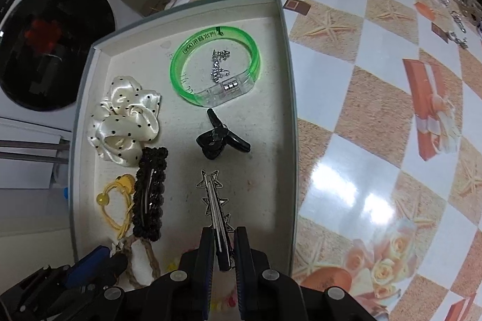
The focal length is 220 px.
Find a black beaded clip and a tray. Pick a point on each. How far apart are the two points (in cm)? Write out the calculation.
Black beaded clip: pixel (151, 176), depth: about 17.5 cm
Tray: pixel (259, 180), depth: about 15.6 cm
Difference in the image plane: about 8.7 cm
Depth difference = 17.5 - 15.6 = 1.9 cm
Straight-line distance = sqrt(difference in the image plane^2 + depth difference^2) = sqrt(8.7^2 + 1.9^2) = 8.9 cm
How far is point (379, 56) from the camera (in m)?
0.13
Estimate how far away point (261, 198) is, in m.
0.16
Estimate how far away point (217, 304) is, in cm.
16.3
